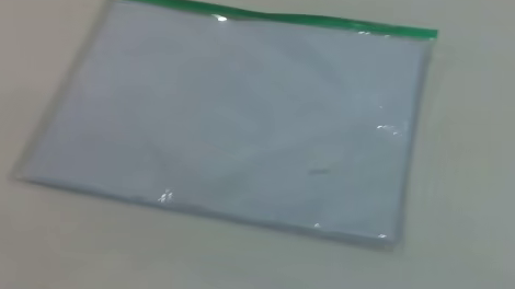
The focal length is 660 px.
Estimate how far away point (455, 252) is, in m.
0.533
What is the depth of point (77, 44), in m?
0.620
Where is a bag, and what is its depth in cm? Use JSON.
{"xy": [231, 116], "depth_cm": 58.8}
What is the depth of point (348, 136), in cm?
58.7
